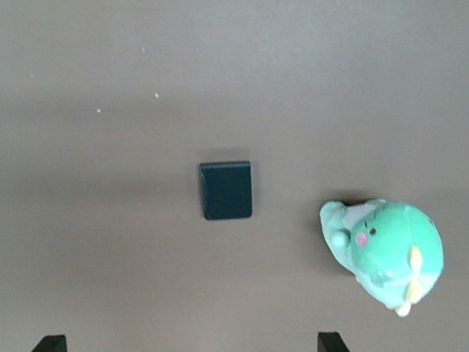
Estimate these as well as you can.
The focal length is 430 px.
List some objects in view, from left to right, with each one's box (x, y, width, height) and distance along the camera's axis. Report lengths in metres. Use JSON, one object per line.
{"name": "dark teal box", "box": [200, 162, 53, 58], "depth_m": 0.613}
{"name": "green plush toy", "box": [320, 199, 124, 118], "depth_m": 0.470}

